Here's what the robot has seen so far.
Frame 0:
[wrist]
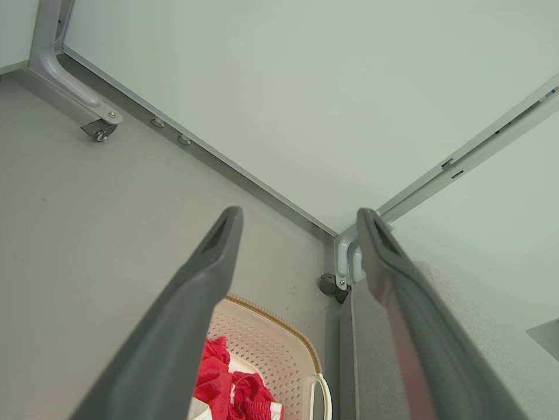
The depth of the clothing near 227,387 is 44.7 centimeters.
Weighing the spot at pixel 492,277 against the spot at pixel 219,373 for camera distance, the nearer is the spot at pixel 219,373.
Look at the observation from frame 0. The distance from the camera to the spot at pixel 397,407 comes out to 48.6 centimeters.
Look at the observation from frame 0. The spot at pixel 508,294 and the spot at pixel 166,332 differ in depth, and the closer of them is the spot at pixel 166,332.
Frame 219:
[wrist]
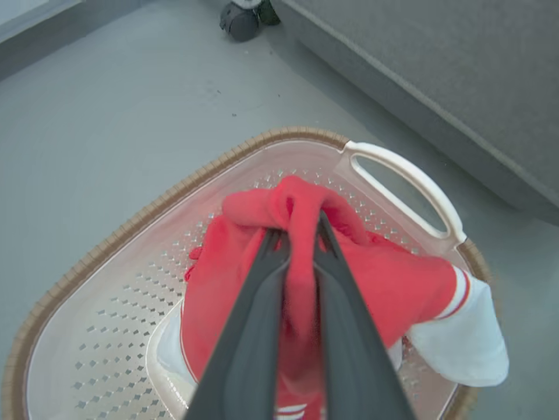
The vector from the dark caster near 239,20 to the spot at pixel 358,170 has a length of 37.1 centimeters.
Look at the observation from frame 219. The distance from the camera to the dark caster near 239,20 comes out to 44.8 centimeters.
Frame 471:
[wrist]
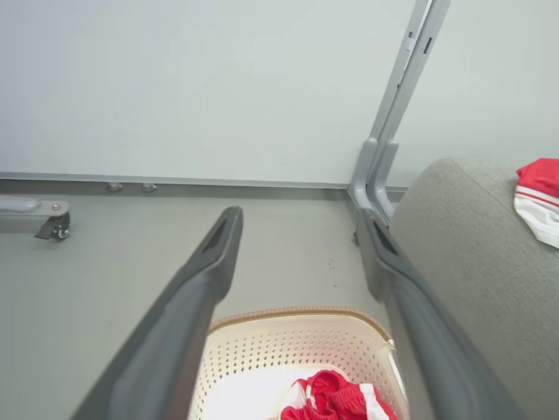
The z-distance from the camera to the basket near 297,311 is 42.2 centimeters.
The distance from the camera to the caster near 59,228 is 61.3 centimeters.
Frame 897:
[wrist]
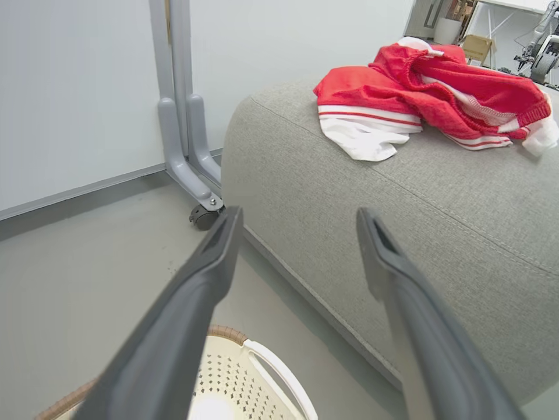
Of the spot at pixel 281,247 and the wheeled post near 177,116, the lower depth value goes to the spot at pixel 281,247.
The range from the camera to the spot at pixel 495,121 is 30.6 centimeters.
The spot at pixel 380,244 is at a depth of 8.5 centimeters.
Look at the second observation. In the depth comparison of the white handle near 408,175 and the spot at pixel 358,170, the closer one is the white handle near 408,175.
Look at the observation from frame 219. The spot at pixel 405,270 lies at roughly 11.6 centimeters from the camera.
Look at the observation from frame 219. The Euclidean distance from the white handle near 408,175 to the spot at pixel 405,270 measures 10.5 centimeters.
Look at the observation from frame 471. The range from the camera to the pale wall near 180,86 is 60.1 centimeters.
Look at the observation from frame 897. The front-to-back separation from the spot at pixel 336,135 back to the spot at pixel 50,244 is 22.1 centimeters.
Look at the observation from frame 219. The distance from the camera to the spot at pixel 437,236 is 21.3 centimeters.
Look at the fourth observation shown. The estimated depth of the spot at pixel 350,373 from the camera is 45.9 centimeters.
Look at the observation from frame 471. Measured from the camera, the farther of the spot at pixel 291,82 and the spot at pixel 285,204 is the spot at pixel 285,204.
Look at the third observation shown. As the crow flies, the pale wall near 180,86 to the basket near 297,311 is 50.7 centimeters.
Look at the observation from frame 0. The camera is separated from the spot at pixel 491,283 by 102.8 centimeters.
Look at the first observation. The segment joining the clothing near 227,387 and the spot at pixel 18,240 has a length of 41.8 centimeters.
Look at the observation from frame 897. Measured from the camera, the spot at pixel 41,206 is 56.0 centimeters away.
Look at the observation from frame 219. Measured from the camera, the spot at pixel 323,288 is 7.2 centimeters away.
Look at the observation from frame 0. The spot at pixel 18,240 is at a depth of 47.3 centimeters.
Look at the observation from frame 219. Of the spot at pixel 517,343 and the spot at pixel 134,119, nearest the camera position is the spot at pixel 517,343.
